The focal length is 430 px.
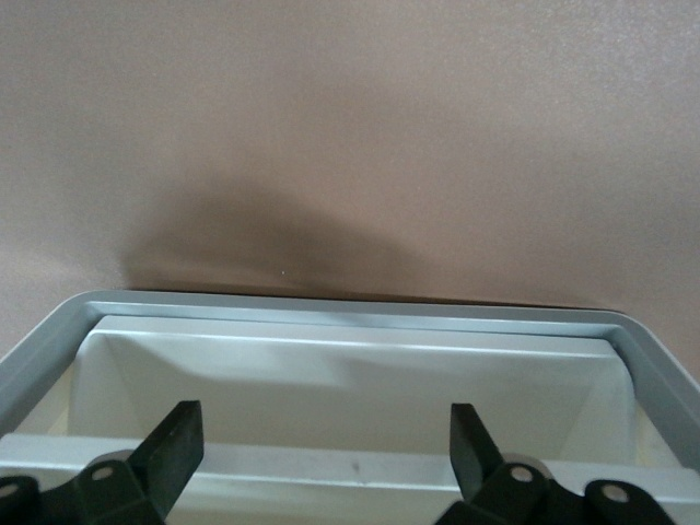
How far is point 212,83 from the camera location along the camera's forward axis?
0.168 metres

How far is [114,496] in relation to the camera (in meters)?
0.095

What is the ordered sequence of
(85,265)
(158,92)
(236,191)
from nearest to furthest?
(158,92) < (236,191) < (85,265)

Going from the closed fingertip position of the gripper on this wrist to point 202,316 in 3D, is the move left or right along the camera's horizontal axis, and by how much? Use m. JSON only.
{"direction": "left", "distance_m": 0.063}

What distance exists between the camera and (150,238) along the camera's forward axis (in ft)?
0.687

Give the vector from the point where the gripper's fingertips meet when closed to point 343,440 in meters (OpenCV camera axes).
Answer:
(0.005, 0.036, 0.076)

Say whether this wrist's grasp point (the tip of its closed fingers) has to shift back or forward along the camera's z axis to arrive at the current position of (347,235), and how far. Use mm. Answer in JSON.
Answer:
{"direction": "forward", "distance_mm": 36}

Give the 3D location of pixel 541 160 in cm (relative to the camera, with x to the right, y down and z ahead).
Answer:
(7.8, -4.4, 17.5)

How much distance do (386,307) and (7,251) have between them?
7.88 inches

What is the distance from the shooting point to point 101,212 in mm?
204

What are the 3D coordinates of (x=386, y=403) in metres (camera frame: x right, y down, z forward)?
(0.017, 0.070, 0.219)

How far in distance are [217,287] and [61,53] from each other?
0.119 metres

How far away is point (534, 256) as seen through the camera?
0.653ft

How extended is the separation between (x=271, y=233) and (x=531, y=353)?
134 millimetres

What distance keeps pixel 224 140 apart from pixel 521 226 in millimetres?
136

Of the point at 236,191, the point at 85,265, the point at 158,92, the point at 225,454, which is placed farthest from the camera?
the point at 85,265

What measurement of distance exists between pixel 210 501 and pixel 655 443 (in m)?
0.178

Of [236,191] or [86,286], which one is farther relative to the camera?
[86,286]

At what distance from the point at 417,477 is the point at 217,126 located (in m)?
0.156

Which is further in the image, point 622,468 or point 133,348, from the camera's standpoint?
point 133,348

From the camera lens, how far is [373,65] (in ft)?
0.526

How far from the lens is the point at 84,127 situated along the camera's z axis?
18.2 centimetres

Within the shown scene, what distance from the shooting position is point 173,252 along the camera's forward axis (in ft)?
0.699

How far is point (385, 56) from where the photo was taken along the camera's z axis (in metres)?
0.158

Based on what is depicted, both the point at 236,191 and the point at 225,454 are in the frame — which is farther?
the point at 236,191

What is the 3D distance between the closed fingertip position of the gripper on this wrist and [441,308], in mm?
81

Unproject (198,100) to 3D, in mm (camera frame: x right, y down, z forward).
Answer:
(-63, -68, 172)
